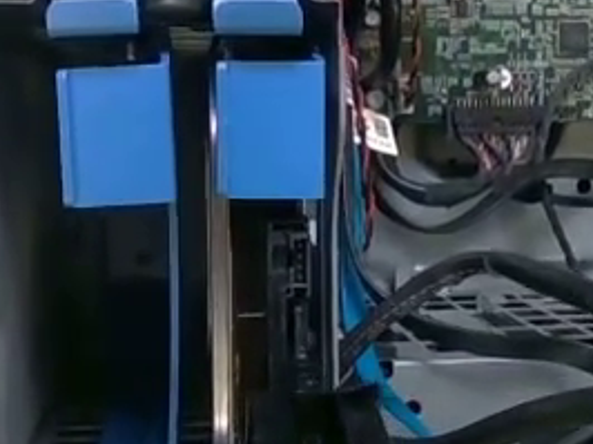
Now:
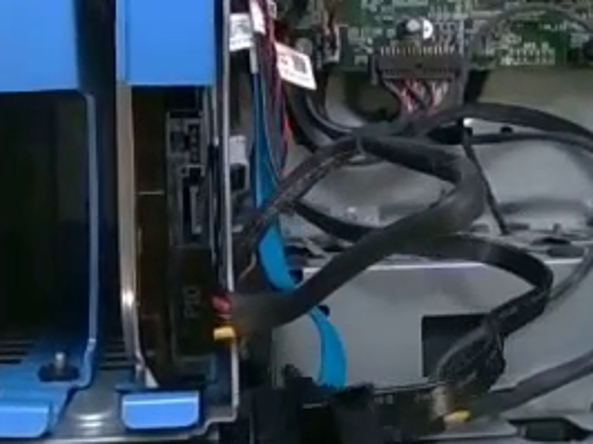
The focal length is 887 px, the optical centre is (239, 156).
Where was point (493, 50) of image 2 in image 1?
[575, 101]
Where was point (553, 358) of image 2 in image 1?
out of view
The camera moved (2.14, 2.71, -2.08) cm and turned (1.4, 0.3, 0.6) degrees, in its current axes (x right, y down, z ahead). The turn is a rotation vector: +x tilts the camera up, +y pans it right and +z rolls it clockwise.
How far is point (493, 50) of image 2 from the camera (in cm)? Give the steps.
Match in image 1: (575, 101)
Lens distortion: small
Corrected for the turn = (575, 101) rotated by (-1.4, -0.3, -0.6) degrees = (569, 119)
Parallax in x = 569 - 493 = 76 px
Pixels from centre = 569 - 239 = 330 px
Depth = (focal length * move right - pixels from centre * move ahead) / parallax = (887 * 2.14 - 330 * (-2.08)) / 76 = (1898.18 - (-686.4)) / 76 = 2584.58 / 76 = 34.0 cm
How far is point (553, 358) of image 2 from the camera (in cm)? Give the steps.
Match in image 1: out of view, so can't triangulate
Depth: about 25.5 cm
